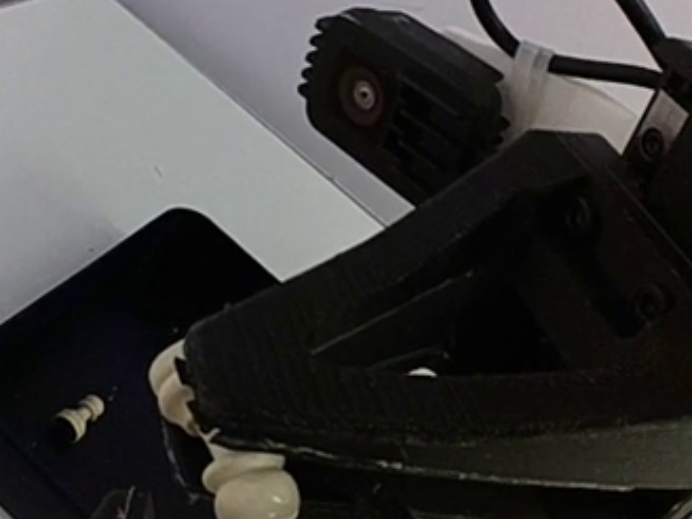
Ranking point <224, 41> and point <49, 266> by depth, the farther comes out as point <224, 41>.
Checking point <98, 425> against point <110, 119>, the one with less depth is point <98, 425>.
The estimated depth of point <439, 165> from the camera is seventeen centimetres.
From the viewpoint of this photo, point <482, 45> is seventeen centimetres away.
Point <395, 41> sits seventeen centimetres from the camera.
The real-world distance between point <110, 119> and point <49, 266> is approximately fifteen centimetres.
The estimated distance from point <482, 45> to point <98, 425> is twenty-seven centimetres.
